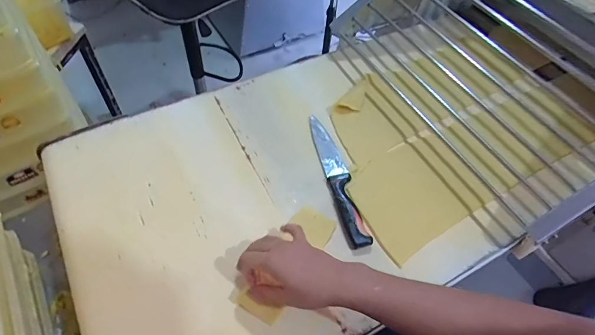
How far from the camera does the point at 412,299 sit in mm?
398

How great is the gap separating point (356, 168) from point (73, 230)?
1.450 ft

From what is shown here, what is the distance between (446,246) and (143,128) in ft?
1.76

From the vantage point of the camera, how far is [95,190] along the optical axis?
57.4 centimetres

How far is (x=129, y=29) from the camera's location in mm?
2084

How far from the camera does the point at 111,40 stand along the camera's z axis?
84.19 inches

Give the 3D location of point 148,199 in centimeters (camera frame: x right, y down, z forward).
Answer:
(-23.1, 5.0, 57.2)

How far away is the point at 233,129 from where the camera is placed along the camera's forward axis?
662 millimetres

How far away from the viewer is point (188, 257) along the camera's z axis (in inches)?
20.57

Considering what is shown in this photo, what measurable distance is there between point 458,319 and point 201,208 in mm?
377

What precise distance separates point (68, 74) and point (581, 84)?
1878 millimetres

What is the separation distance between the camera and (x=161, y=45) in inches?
80.83

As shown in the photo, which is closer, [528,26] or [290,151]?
[290,151]

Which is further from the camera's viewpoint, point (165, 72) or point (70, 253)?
point (165, 72)

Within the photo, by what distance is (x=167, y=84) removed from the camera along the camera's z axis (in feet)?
7.05

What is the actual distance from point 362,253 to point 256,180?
201 mm

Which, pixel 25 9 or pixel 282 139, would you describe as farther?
pixel 25 9

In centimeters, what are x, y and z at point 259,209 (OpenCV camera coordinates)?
(-5.9, 6.5, 57.4)

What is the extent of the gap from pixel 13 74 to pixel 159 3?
588 mm

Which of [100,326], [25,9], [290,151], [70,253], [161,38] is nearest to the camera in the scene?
[100,326]

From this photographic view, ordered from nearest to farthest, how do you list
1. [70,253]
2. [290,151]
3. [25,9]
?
[70,253] → [290,151] → [25,9]

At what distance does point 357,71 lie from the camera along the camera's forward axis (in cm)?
76.3

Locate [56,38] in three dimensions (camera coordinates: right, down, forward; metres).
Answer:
(-0.759, -0.405, 1.163)
